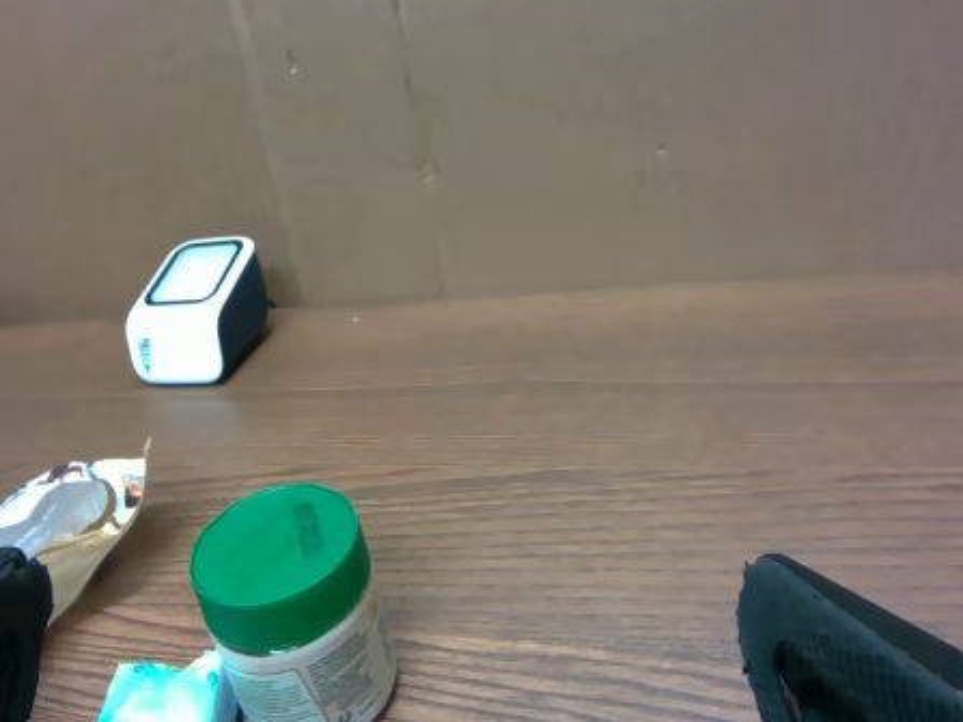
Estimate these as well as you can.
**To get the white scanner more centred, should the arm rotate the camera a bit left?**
Yes

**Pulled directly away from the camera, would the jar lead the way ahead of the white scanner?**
No

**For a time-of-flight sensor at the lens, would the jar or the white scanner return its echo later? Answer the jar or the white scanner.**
The white scanner

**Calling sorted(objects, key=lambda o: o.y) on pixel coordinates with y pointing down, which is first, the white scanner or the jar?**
The white scanner

